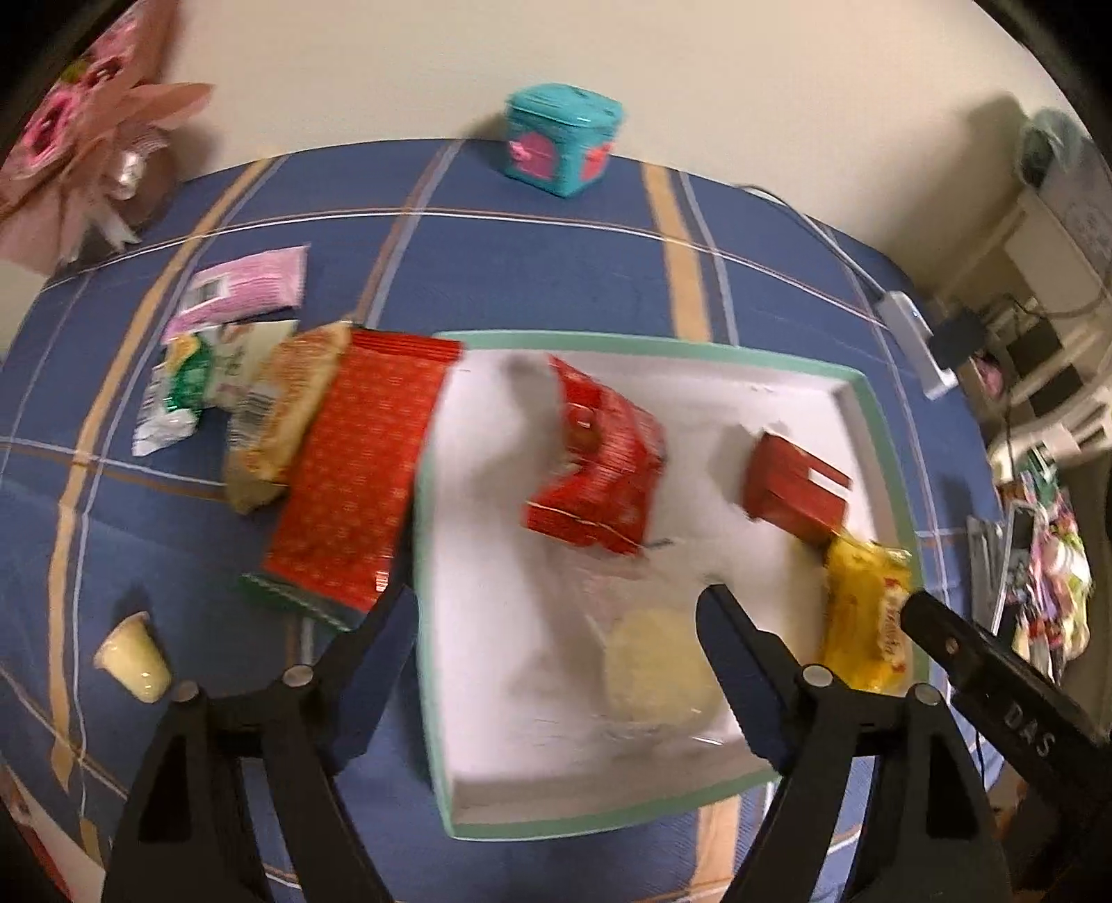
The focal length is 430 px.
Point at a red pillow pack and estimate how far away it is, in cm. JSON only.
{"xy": [598, 466], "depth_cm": 16.7}
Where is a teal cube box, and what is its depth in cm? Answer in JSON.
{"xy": [563, 139], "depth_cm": 25.1}
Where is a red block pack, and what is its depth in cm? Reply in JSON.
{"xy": [793, 487], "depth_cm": 20.3}
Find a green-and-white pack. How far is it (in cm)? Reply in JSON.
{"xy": [195, 390], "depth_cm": 17.3}
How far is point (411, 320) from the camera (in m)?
0.23
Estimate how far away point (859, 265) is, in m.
0.37
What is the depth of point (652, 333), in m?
0.26
